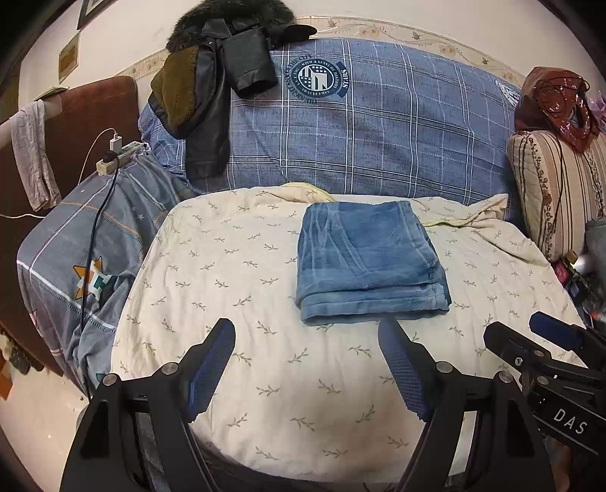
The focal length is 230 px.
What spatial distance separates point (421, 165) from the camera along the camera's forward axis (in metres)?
0.581

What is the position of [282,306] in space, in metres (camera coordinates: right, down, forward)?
(-0.027, 0.063, 0.299)

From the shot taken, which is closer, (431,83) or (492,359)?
(492,359)

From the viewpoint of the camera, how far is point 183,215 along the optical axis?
0.504m

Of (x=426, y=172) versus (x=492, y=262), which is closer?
(x=492, y=262)

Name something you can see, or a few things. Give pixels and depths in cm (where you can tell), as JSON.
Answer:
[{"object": "black jacket", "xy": [212, 91], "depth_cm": 51.5}, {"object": "striped cushion", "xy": [557, 189]}, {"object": "cream leaf-print quilt", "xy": [265, 303], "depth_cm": 30.3}, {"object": "blue denim pants", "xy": [367, 261], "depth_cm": 33.0}, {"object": "large blue plaid pillow", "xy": [379, 125], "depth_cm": 55.5}]

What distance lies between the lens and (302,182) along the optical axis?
63.0 centimetres

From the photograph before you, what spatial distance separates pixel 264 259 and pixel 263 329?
0.434ft

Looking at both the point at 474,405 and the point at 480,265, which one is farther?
the point at 480,265

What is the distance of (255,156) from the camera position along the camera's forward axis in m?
0.605

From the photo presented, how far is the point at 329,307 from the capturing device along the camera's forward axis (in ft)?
0.922

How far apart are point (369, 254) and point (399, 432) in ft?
0.805

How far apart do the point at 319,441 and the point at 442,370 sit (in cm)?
17.7

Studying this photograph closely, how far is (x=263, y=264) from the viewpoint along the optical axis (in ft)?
1.202

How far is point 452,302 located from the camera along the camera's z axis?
290 millimetres

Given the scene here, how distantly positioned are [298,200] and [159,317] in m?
0.426

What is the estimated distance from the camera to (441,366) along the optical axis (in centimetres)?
7.4

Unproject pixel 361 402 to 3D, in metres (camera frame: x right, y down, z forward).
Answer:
(0.059, 0.150, 0.207)
